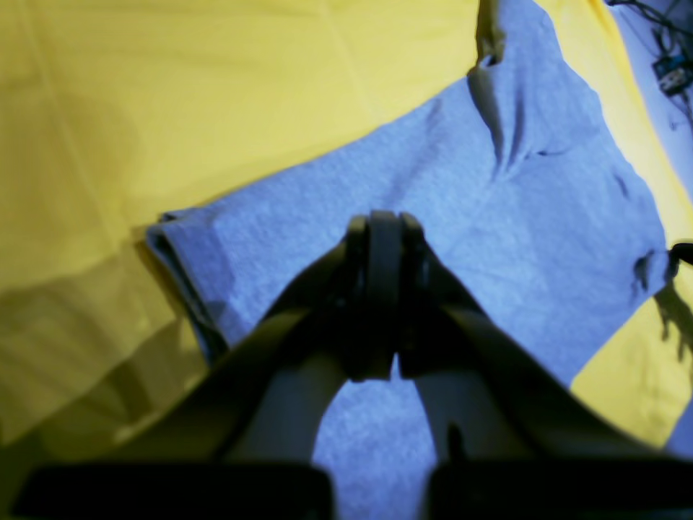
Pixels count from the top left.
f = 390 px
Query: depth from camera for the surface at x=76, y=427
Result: Roughly 19.4 centimetres.
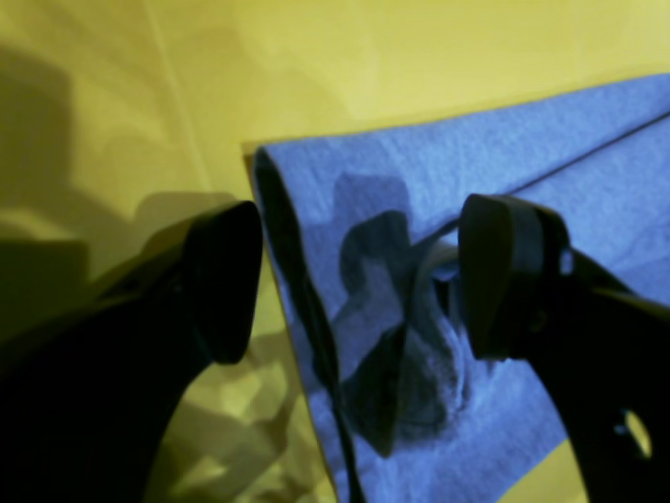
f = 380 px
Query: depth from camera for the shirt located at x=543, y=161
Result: Roughly 17.9 centimetres.
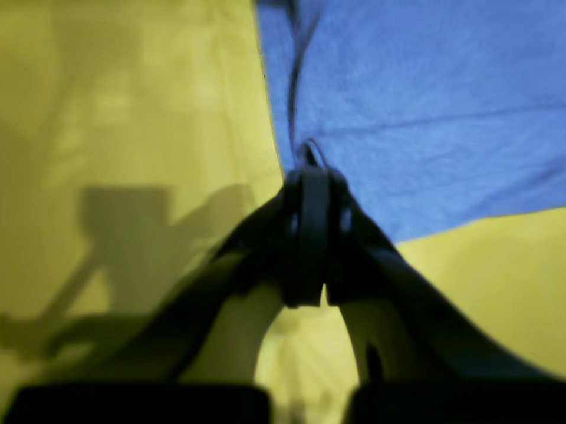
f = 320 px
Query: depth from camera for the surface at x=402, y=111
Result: Roughly 23.0 centimetres.
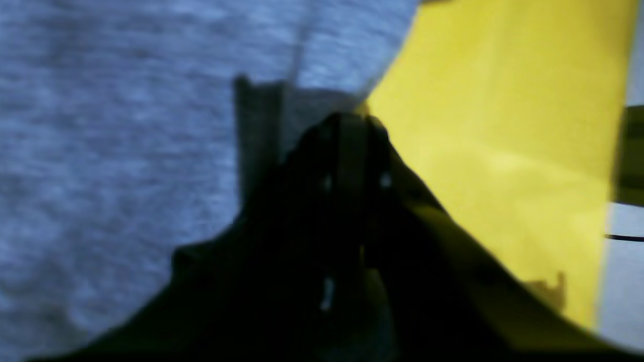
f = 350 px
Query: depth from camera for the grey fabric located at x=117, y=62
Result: Roughly 8.5 centimetres.
